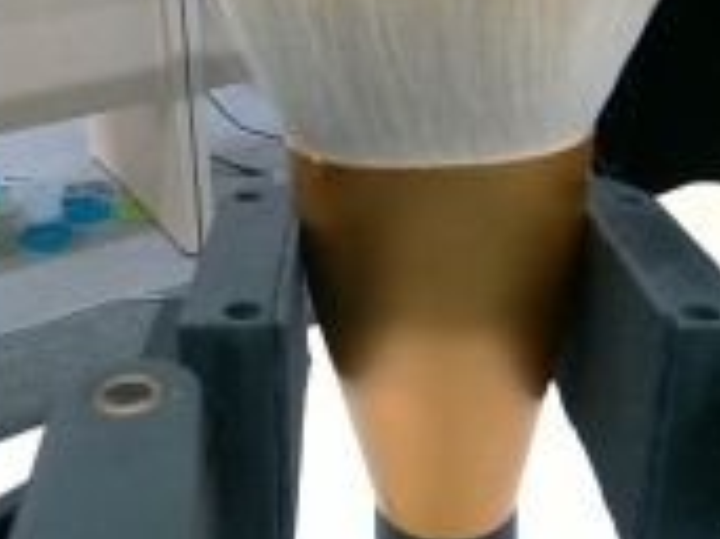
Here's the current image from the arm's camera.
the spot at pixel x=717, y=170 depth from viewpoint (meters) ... 1.36
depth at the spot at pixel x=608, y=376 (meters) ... 0.09
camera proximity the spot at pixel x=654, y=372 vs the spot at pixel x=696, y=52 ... spot at pixel x=654, y=372
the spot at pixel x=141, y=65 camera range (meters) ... 1.56
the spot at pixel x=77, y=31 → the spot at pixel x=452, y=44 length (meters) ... 1.51
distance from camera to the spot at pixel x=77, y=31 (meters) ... 1.46
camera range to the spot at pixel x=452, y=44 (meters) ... 0.07
